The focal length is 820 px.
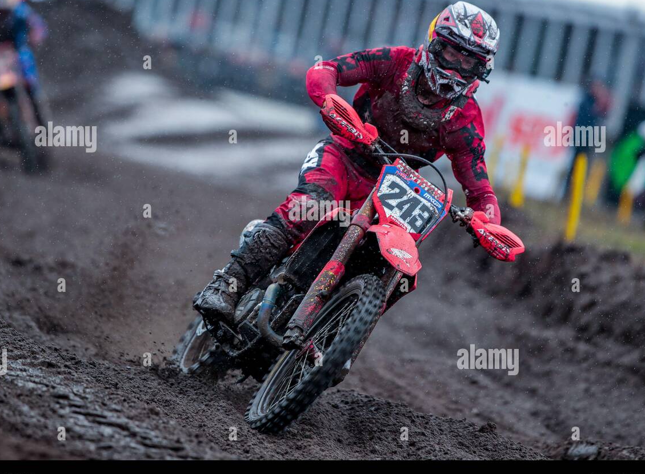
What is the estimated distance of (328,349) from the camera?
4253 mm

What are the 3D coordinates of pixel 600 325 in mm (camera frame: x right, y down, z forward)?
(2741, 870, 8080)

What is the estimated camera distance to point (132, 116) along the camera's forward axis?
679 inches

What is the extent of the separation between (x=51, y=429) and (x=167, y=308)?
3880mm

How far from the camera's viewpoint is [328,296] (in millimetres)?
4652

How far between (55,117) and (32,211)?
8.28 meters

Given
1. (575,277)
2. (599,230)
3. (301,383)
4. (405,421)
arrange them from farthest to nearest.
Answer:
(599,230) > (575,277) > (405,421) > (301,383)

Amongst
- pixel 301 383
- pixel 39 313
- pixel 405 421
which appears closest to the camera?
pixel 301 383

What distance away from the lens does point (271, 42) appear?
19.0 meters

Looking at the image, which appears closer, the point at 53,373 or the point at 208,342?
the point at 53,373

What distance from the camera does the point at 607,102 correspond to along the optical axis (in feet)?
44.0

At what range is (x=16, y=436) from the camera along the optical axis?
11.9ft

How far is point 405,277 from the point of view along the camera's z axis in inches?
190

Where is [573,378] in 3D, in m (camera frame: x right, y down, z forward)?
(2.30, 1.29, 7.49)

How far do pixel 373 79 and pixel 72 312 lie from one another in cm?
336

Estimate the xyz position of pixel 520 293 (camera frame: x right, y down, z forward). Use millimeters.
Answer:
(2332, 671, 9672)

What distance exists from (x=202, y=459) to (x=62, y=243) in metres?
5.61

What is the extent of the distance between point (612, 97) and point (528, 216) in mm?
3451

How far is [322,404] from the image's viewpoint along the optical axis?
5.69 m

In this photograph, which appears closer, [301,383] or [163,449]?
[163,449]

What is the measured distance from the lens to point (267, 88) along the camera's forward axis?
1956 centimetres

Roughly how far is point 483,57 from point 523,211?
690cm

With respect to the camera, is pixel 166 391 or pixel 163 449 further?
pixel 166 391
